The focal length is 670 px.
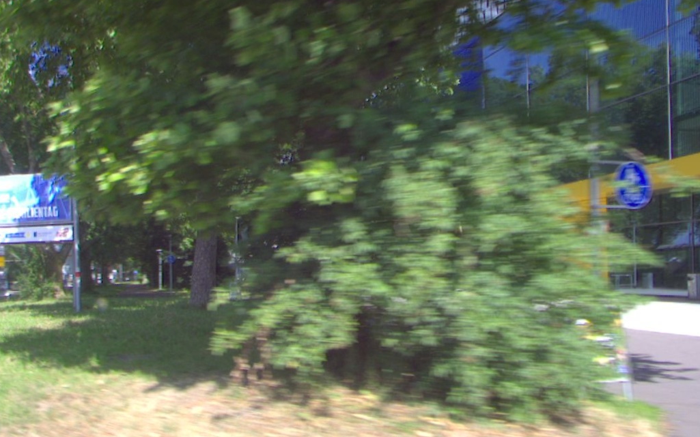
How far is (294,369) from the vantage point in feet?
18.0

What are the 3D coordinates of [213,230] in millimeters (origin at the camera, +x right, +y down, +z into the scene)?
(-1317, 107, 6388)

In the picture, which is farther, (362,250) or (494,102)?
(494,102)

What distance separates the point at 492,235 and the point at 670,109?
24945 millimetres

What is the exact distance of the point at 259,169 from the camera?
6004 mm

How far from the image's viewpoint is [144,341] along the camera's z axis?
11967mm

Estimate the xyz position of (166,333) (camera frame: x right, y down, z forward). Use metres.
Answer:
(-3.78, 2.28, 13.50)

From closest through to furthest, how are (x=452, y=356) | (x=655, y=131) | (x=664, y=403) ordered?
(x=452, y=356) → (x=664, y=403) → (x=655, y=131)

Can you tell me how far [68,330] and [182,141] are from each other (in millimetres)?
9761

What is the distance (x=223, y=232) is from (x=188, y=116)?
4.20 feet

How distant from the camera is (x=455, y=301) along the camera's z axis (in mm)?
5259

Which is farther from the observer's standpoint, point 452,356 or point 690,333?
point 690,333

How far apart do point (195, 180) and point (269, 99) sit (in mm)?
1108

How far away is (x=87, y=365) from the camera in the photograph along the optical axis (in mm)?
8445

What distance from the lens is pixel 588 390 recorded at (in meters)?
6.24

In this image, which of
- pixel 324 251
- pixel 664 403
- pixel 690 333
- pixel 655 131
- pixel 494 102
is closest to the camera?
pixel 324 251

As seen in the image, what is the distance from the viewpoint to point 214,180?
658 cm

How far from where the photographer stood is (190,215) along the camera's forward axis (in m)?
6.07

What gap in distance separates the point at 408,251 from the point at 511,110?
6.31 ft

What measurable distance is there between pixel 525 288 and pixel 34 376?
18.8ft

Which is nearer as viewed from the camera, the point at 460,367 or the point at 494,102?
the point at 460,367

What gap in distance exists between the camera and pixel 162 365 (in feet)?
28.5

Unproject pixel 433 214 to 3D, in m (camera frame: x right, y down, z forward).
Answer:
(0.64, -0.03, 5.32)
